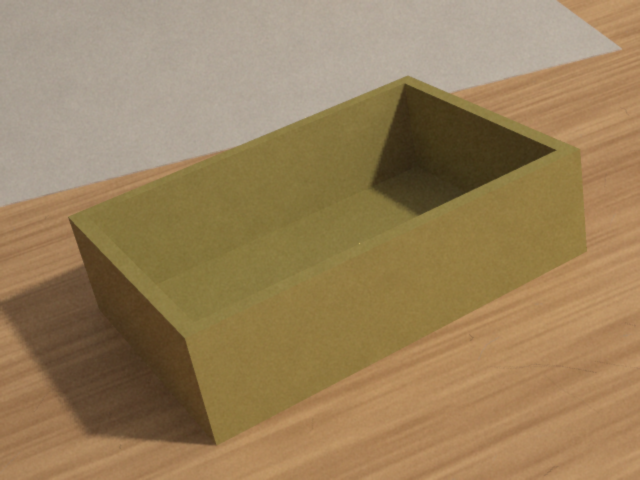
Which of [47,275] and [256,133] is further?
[256,133]

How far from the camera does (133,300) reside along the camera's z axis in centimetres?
36.8

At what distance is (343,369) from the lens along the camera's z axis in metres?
0.364

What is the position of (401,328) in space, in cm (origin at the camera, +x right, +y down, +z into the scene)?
(2.7, 2.9, 37.0)

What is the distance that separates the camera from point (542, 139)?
1.293 feet

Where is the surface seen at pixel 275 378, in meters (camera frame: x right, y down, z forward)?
(-0.014, 0.044, 0.350)

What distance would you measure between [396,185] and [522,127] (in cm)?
7.6

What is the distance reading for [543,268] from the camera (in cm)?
39.5

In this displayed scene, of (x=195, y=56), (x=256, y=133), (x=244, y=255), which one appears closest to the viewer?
(x=244, y=255)

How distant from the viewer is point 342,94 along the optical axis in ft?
1.849

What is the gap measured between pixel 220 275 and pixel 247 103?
0.553 feet

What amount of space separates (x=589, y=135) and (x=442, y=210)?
0.471 ft

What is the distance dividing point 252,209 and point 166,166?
0.101 metres

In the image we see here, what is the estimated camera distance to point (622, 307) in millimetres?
372

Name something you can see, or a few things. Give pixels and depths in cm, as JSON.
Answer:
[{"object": "tray", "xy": [315, 216], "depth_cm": 45.6}]

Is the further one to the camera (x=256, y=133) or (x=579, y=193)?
(x=256, y=133)

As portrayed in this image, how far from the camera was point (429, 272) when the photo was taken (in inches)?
14.47

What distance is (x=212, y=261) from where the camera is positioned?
43.9 cm
